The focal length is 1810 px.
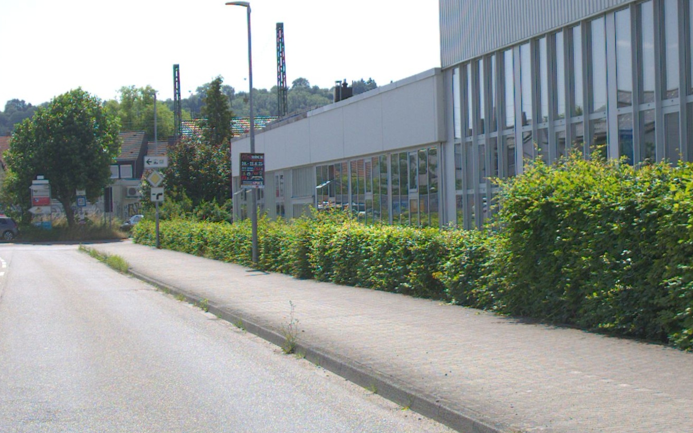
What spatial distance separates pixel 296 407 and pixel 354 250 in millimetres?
19385

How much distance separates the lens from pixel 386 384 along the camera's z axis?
15.4m

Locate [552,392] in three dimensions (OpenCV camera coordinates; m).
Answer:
(1.55, 1.32, 13.59)

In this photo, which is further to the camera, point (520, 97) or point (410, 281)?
point (520, 97)

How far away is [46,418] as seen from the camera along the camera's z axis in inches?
537

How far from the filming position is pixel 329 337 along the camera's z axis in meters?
20.4

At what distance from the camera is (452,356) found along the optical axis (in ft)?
55.6

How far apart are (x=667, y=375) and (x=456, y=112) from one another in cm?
2370

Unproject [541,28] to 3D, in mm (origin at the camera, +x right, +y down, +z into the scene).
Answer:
(3391, -3247, 31467)

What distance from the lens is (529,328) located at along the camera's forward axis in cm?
1998

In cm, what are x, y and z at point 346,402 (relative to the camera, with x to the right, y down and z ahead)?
(0, 152, 1485)

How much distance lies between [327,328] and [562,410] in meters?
9.48

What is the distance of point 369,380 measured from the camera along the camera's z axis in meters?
16.2

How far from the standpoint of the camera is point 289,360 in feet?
62.8

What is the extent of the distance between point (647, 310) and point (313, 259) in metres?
19.7

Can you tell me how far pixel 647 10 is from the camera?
85.2 feet

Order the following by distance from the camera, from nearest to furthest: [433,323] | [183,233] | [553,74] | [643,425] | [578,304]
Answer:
[643,425] → [578,304] → [433,323] → [553,74] → [183,233]

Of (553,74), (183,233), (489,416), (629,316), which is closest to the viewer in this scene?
(489,416)

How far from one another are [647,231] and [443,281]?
9181mm

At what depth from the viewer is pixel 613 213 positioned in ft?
60.8

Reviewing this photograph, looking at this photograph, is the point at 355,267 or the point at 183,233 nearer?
the point at 355,267

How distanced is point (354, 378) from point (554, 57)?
1528cm

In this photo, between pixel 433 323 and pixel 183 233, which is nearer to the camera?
pixel 433 323
